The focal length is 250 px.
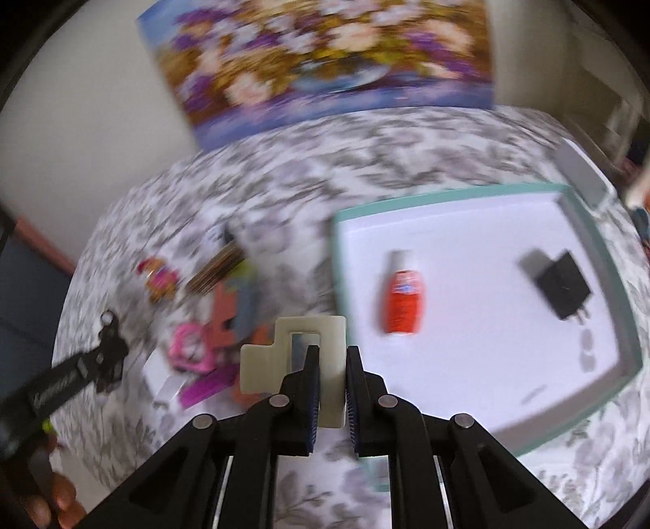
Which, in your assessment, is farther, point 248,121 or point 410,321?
point 248,121

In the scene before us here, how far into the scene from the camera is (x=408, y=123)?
315mm

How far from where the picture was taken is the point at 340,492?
14.7cm

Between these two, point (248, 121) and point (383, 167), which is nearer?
point (383, 167)

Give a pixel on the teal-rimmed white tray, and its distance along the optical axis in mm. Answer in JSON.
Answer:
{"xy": [339, 260], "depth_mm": 202}

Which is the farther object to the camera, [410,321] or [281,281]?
[281,281]

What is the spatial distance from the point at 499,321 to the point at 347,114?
15.52 inches

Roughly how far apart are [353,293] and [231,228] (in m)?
0.181

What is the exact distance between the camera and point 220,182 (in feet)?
1.169

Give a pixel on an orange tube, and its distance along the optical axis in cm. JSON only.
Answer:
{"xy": [401, 301], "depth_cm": 18.2}

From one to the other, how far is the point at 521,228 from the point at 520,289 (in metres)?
0.074

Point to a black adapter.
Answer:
[562, 287]

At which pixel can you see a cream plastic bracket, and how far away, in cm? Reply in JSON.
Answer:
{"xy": [293, 354], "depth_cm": 11.7}

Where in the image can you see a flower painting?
(325, 61)

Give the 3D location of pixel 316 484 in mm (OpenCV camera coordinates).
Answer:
(-10, 158, 154)

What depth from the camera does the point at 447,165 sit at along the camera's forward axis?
259 millimetres

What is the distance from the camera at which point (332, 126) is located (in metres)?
0.351

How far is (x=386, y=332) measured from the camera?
0.195 m

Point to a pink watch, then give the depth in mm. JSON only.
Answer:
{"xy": [188, 346], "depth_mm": 236}

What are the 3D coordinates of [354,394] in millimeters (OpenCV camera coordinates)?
(9, 38, 82)

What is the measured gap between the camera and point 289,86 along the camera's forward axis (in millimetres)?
326

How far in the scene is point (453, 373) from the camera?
0.167m

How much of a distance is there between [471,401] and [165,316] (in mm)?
335
